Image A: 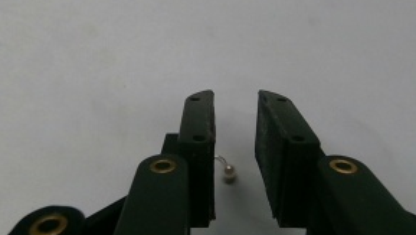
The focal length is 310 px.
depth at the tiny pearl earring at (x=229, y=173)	11.9 centimetres
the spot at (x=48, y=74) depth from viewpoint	15.1 centimetres
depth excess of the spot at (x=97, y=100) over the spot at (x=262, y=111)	4.7 centimetres
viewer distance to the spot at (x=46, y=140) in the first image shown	13.1 centimetres
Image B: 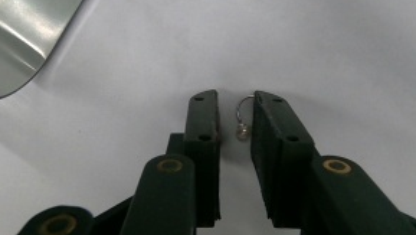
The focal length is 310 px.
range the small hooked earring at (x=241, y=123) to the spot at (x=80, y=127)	5.7 centimetres
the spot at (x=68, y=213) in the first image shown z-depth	6.2 centimetres
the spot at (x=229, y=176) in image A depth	11.9 centimetres
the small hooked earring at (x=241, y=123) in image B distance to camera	10.8 centimetres
